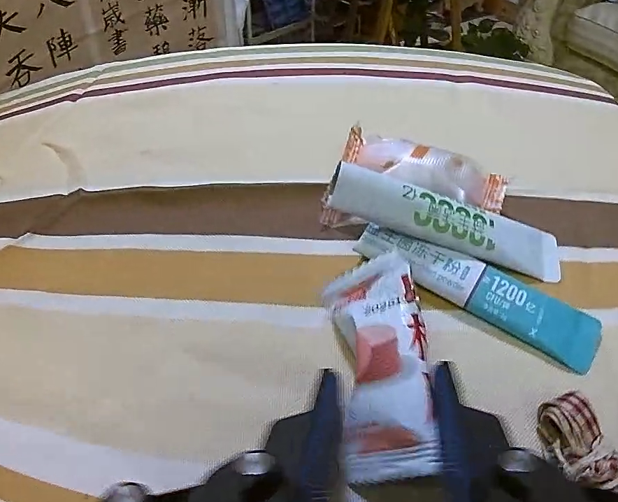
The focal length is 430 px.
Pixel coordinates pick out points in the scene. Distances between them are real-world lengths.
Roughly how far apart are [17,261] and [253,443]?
0.148 meters

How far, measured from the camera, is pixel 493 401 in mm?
117

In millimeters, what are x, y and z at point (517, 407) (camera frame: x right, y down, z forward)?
(63, 48, 114)

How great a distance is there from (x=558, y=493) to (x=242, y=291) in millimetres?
120

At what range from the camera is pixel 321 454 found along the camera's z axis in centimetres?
8.0

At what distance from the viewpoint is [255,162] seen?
204mm

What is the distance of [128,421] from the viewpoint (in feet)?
0.400

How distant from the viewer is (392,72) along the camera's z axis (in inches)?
10.59

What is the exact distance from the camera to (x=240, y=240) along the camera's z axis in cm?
17.0

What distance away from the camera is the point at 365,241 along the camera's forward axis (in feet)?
0.511

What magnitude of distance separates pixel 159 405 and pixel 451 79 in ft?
0.842

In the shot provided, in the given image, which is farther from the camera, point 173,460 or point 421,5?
point 421,5

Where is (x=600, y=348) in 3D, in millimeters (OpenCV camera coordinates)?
(102, 34, 123)

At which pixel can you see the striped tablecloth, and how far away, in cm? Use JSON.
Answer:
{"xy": [100, 310], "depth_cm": 15.2}

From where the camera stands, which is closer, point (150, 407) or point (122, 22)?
point (150, 407)

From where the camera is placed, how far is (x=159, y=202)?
19.0 centimetres

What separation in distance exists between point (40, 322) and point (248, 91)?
0.182 metres

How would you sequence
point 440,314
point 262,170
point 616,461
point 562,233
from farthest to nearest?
point 262,170 > point 562,233 > point 440,314 > point 616,461
